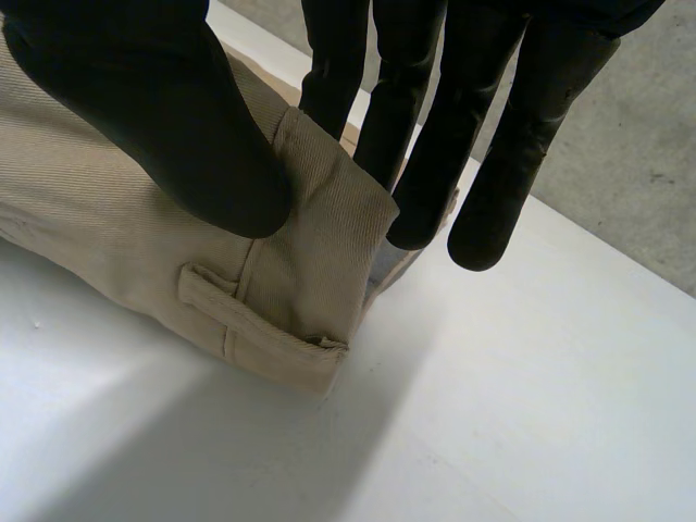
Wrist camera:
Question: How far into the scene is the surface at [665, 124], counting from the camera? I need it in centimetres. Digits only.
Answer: 54.5

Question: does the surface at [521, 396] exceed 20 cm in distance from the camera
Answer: Yes

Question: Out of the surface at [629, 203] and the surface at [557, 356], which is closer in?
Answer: surface at [557, 356]

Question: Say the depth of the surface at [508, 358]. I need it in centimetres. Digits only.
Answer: 33.9

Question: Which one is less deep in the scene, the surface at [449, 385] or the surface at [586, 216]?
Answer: surface at [449, 385]

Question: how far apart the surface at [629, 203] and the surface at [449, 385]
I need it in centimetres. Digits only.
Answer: 47.0

